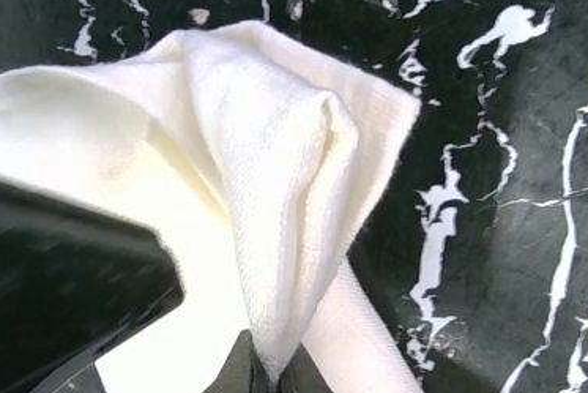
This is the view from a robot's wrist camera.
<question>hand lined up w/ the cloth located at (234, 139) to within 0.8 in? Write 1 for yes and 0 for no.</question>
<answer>0</answer>
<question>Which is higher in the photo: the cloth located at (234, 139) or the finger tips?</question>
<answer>the cloth located at (234, 139)</answer>
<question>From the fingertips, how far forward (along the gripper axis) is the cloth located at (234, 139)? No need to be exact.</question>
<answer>1 in</answer>
